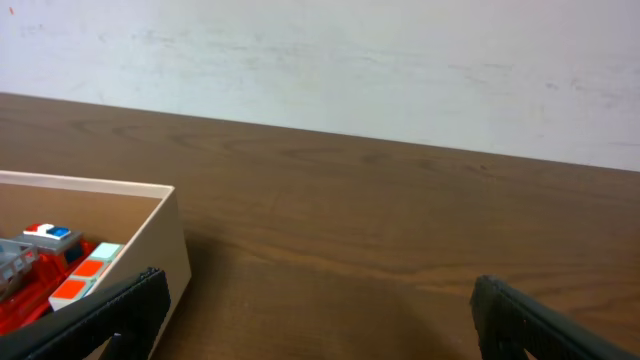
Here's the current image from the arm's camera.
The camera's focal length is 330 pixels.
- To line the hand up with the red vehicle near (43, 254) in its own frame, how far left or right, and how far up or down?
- left 199 millimeters and down 75 millimeters
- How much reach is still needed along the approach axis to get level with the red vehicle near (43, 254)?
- approx. 115 millimeters
